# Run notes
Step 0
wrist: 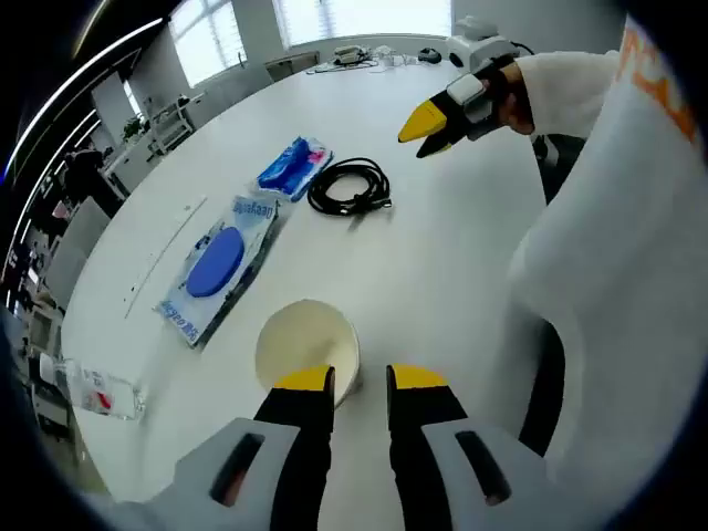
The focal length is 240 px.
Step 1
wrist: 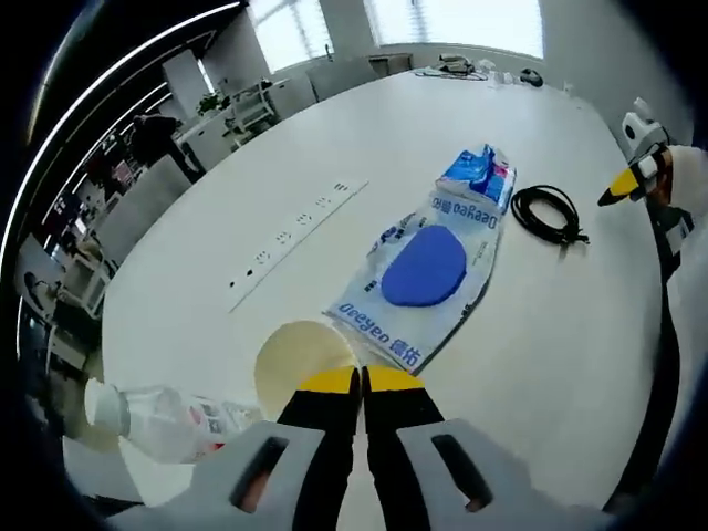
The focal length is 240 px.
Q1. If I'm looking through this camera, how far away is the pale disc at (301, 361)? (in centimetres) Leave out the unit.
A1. 12.9

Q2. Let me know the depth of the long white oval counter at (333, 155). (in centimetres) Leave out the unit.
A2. 45.2

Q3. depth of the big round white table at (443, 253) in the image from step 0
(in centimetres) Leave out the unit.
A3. 24.5

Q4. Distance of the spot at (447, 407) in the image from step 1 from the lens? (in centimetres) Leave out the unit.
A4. 16.5

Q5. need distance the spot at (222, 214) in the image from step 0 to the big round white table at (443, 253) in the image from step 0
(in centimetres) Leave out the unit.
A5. 31.7

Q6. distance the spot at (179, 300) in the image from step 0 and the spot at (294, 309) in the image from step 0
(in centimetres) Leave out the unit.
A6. 21.7

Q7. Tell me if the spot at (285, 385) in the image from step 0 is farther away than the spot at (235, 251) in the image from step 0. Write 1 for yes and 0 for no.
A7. 0

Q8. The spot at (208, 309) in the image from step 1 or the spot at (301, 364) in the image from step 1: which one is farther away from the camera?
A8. spot at (208, 309) in the image from step 1

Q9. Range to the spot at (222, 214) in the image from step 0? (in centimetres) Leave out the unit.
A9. 31.2

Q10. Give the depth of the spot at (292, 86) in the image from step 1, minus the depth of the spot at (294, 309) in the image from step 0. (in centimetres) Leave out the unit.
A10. 227.6

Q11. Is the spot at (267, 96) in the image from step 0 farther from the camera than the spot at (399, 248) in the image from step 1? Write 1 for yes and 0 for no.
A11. 1

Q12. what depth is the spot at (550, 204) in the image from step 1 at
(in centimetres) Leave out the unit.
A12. 26.5

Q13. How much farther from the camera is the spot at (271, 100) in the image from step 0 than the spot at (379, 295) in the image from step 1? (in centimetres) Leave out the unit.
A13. 46.2

